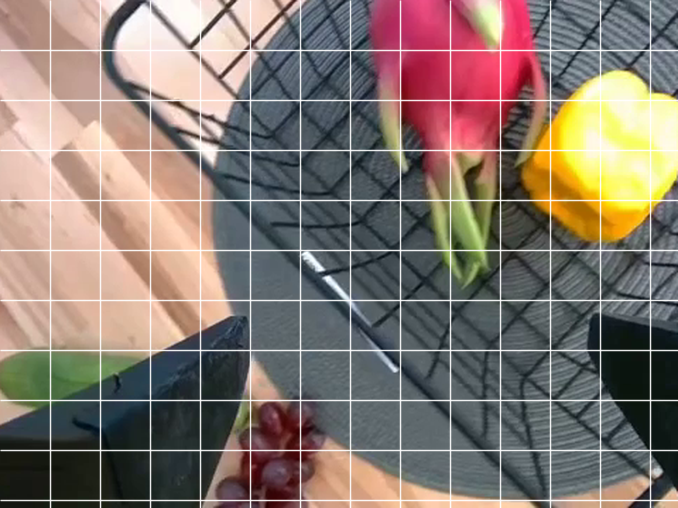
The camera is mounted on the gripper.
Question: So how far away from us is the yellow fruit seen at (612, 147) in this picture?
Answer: approximately 226 mm

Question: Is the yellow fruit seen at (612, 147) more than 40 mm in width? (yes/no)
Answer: yes

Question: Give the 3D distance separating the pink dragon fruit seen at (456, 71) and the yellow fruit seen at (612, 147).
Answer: approximately 86 mm

